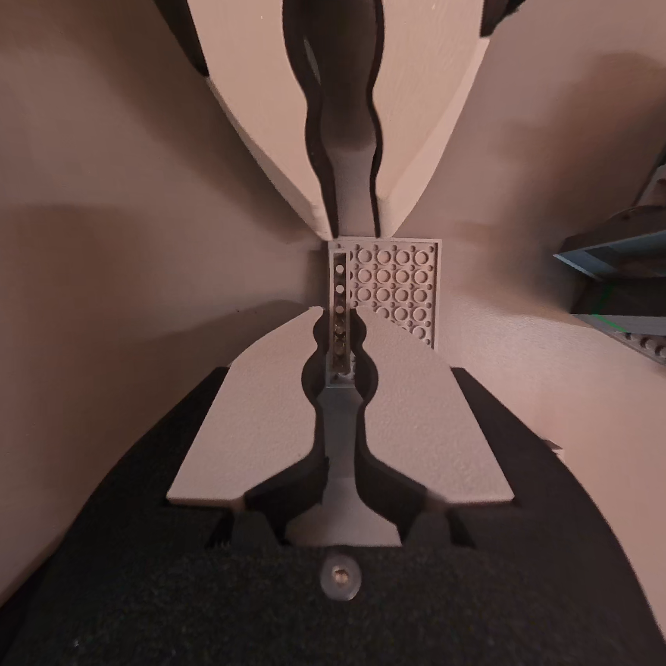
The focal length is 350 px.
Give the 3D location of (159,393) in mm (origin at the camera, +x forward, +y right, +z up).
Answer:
(153, -75, -26)

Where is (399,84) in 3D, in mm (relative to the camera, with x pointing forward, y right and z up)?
(82, 16, 58)

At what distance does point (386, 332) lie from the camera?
0.363 feet

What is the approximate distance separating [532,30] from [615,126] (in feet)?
0.179

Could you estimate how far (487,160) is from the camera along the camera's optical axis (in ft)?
0.489

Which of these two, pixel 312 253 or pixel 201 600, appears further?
pixel 312 253

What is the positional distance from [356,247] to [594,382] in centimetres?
12.6

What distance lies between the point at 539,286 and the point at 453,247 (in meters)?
0.043

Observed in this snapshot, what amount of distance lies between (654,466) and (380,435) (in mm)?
171

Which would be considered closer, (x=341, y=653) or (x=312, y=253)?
(x=341, y=653)

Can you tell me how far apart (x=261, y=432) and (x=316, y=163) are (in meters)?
0.076

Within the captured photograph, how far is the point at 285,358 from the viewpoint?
99mm

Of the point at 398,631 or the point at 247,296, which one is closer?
the point at 398,631

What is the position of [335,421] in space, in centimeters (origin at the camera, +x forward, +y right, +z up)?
(15.6, 0.2, -4.0)

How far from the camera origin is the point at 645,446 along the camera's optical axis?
0.526 feet

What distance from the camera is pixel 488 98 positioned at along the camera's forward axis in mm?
147

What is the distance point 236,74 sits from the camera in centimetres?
8.6

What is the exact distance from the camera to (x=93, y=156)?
14.5 centimetres

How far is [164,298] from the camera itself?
0.493 ft

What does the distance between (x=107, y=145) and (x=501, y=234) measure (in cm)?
17.0

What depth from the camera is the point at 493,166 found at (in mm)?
149
